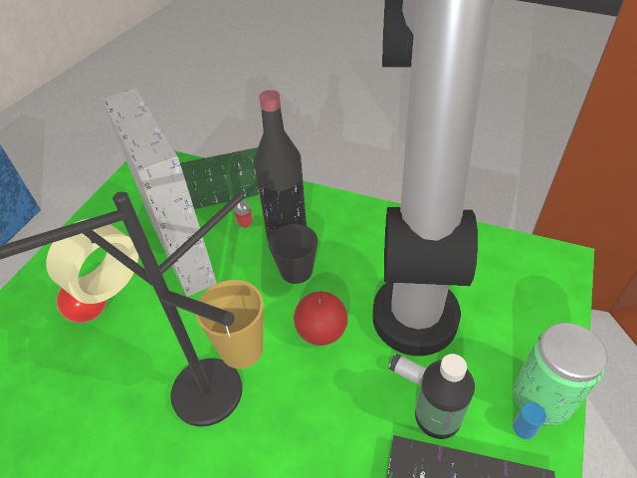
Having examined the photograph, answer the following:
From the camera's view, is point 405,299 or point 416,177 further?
point 405,299

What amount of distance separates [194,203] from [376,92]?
1991mm

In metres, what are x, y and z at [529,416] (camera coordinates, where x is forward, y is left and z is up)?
(0.672, -0.273, -0.231)

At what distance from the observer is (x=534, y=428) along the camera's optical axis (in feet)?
2.210

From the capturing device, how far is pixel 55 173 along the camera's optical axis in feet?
7.997

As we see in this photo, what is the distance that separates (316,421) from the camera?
0.730 meters

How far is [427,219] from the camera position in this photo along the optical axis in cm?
63.9

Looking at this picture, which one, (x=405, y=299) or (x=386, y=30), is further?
(x=405, y=299)

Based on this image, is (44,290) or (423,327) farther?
(44,290)

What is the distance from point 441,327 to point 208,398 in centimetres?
36.0

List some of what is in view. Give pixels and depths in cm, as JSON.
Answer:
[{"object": "cup", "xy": [245, 311], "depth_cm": 60.3}, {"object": "cylinder", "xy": [529, 420], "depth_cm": 66.8}, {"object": "bottle", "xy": [444, 396], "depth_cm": 62.9}]

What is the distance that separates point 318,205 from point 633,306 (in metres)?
1.386

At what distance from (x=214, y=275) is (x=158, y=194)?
21.2 centimetres

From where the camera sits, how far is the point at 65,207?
2.278 metres

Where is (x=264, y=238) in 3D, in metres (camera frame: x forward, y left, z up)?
(0.968, 0.101, 0.001)

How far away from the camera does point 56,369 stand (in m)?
0.801

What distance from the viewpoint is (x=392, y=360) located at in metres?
0.761

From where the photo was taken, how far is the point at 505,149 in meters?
2.419
